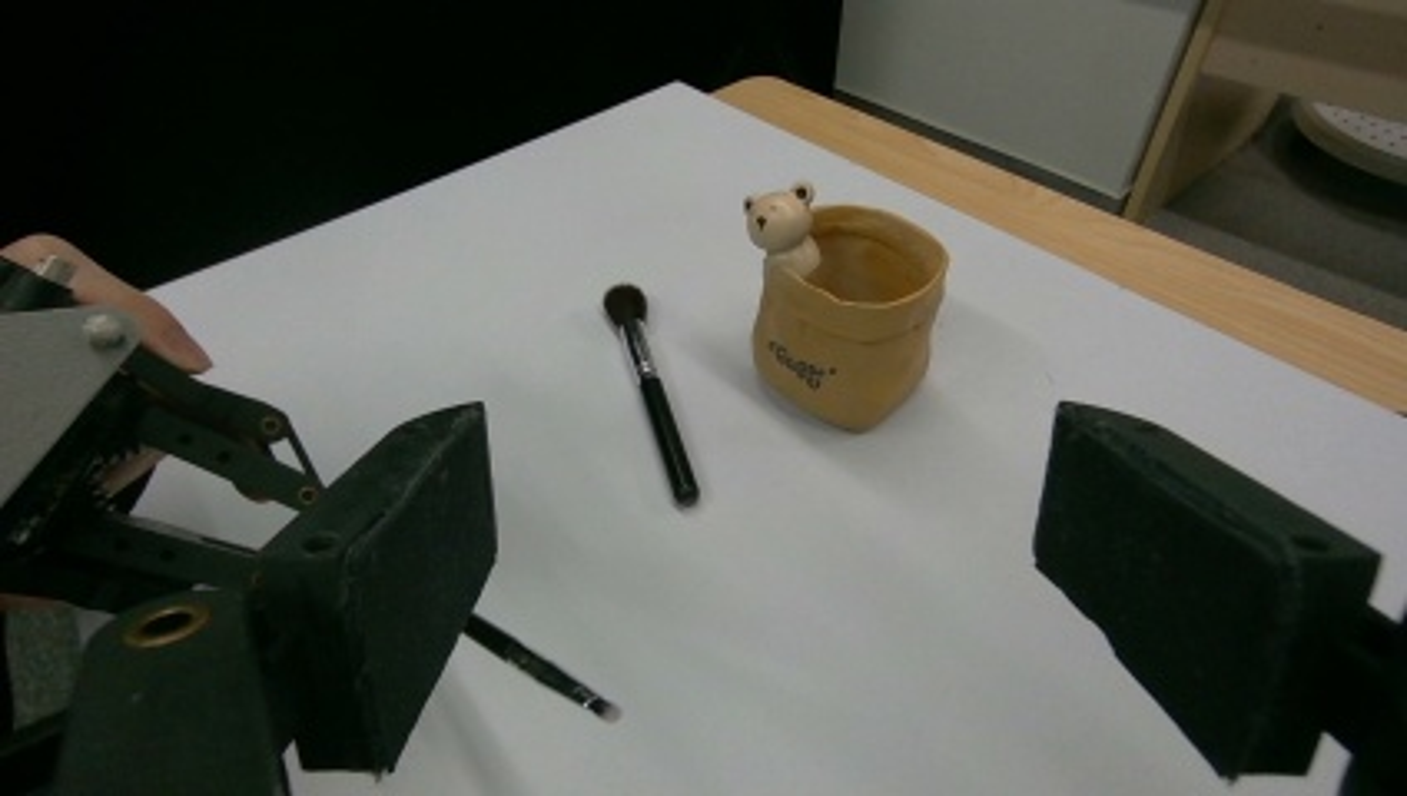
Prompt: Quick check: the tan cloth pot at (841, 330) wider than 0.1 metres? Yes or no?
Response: no

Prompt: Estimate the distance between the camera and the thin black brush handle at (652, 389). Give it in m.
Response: 0.352

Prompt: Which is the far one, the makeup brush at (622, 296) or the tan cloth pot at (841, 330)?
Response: makeup brush

